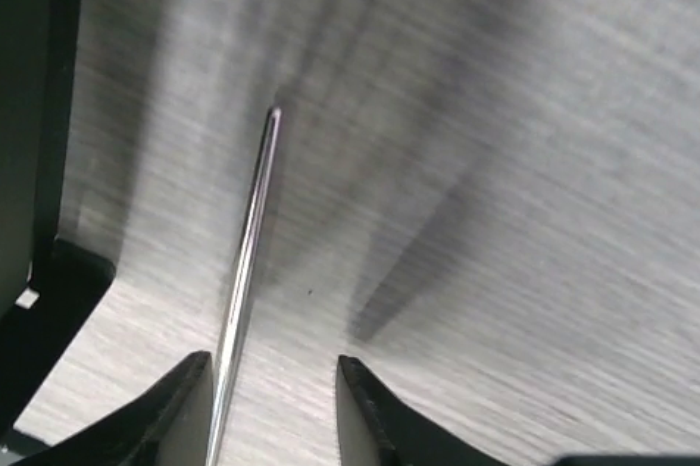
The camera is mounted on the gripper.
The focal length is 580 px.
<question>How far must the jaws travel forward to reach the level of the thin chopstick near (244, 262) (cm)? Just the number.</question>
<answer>1.4</answer>
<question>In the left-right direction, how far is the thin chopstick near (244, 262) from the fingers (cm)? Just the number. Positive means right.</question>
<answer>-0.6</answer>
